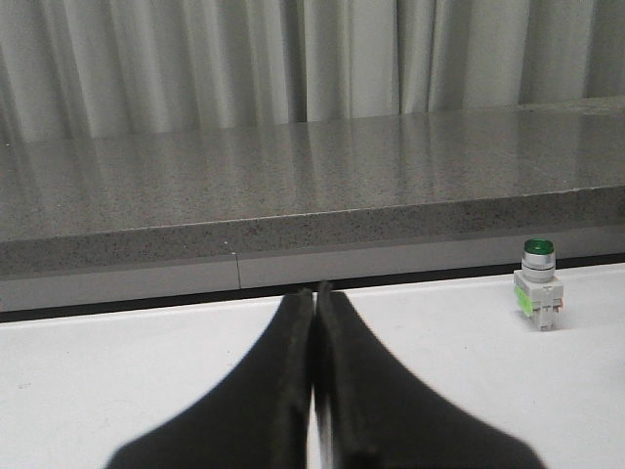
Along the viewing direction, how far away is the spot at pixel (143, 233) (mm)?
approximately 509 mm

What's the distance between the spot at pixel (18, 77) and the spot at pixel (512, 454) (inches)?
approximately 47.6 in

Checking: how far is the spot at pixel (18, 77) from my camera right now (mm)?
approximately 1025 mm

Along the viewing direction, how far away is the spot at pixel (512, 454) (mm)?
approximately 57 mm

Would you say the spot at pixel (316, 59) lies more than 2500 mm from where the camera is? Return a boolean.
false

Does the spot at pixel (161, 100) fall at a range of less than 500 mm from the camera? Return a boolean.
false

